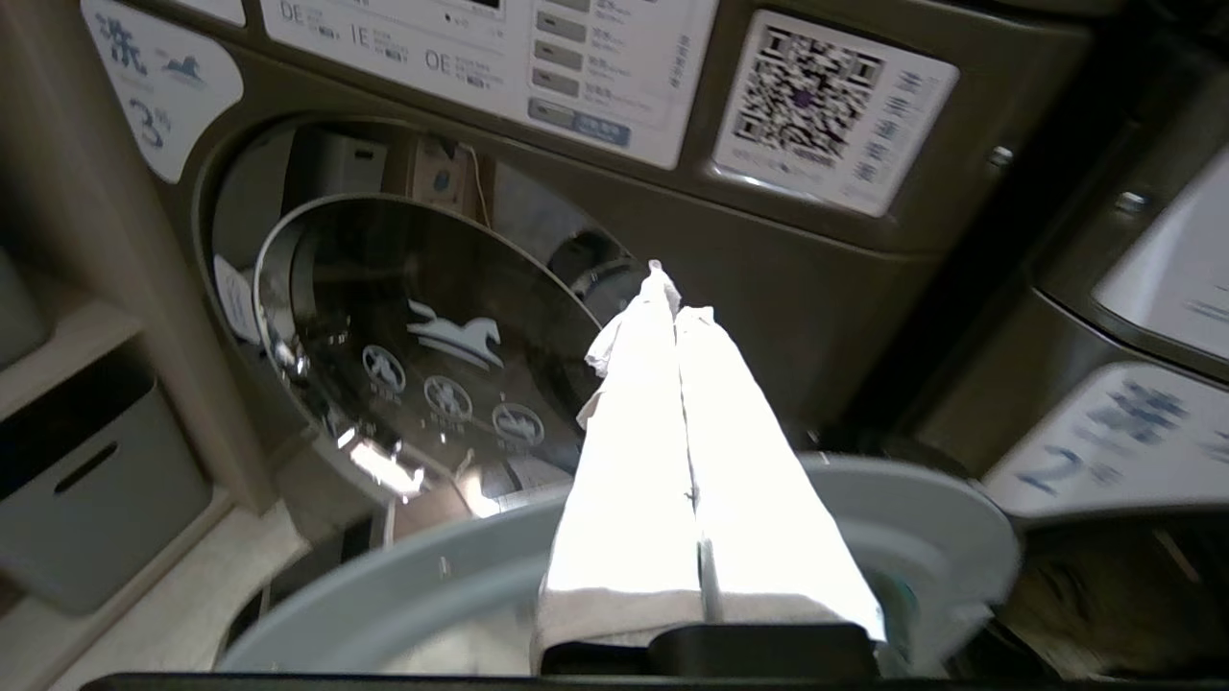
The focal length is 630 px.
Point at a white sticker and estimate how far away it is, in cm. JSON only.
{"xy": [838, 97], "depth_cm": 32.8}
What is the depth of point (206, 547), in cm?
106.5
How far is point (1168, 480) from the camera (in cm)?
41.2
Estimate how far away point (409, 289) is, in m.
0.55
